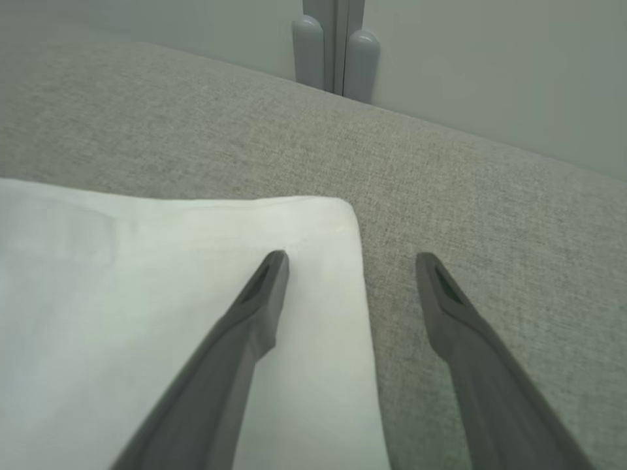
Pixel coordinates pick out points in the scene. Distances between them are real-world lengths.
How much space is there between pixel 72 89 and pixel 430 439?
0.744ft

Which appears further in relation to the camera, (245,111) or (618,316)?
(245,111)

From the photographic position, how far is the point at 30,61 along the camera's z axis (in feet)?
0.614

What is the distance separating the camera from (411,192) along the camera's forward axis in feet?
0.448

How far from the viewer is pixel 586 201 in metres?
0.137

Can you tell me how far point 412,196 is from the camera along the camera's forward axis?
13.5cm

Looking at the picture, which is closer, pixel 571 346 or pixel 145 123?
pixel 571 346

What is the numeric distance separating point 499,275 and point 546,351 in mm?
30

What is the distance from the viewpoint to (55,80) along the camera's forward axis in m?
0.178

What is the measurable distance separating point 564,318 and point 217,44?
475mm

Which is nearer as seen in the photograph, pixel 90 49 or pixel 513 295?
pixel 513 295

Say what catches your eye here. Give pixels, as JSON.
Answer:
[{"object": "white sleeve", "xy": [84, 307]}]

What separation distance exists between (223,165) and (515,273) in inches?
5.10

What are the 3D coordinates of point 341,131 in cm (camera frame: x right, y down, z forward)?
(1.4, -5.1, 15.8)

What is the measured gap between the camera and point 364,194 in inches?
5.34

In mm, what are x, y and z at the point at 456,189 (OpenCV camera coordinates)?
(64, -20, 139)

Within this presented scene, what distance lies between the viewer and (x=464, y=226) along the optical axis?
12.9 centimetres

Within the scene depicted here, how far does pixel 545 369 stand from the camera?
9.9 cm
